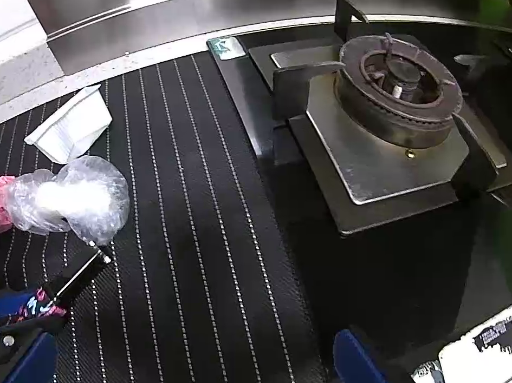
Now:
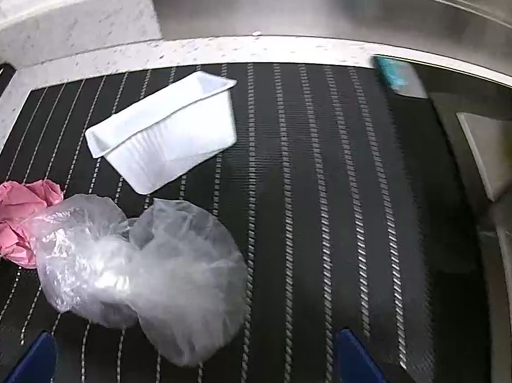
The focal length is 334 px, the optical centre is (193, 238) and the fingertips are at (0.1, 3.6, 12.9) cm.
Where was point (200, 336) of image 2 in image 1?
[106, 221]
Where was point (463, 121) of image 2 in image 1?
[275, 59]
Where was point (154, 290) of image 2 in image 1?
[74, 202]
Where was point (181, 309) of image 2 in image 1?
[93, 209]
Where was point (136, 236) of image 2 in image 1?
[59, 178]
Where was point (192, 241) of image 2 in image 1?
[88, 171]
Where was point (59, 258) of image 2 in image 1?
[19, 196]
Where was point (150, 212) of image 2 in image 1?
[67, 166]
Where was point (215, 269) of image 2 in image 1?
[106, 182]
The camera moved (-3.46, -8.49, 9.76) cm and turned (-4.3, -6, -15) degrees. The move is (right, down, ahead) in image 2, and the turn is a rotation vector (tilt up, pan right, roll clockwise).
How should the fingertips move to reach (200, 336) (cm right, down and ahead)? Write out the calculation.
Match in image 1: (106, 221)
Lens distortion: small
Without the rotation = (106, 221) rotated by (4.3, 6, 15) degrees = (152, 179)
Shift in y = 179 - 336 = -157 px
Pixels from centre = 179 - 238 = -59 px
Depth = (focal length * move down - pixels from centre * move ahead) / shift = (334 * (-8.49) - (-59) * 9.76) / (-157) = (-2835.66 - (-575.84)) / (-157) = -2259.82 / (-157) = 14.4 cm
Right of the camera = (x - centre x) * depth / focal length = (200 - 193) * 14.4 / 334 = 0.3 cm
Down from the camera = (y - centre y) * depth / focal length = (336 - 238) * 14.4 / 334 = 4.2 cm
From the fingertips = (right, down, depth) - fingertips = (0.3, 4.2, 14.4) - (0.1, 3.6, 12.9) = (0.2, 0.6, 1.5) cm
Would the fingertips close on that exact spot? maybe
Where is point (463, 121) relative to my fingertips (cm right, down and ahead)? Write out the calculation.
Match in image 1: (275, 59)
Lens distortion: too large to triangulate
Depth ~ 16.8 cm
Right of the camera ~ 19.3 cm
Down from the camera ~ -8.4 cm
From the fingertips = (right, down, depth) - fingertips = (19.3, -8.4, 16.8) - (0.1, 3.6, 12.9) = (19.2, -12.0, 3.9) cm
Would the fingertips close on that exact spot? no
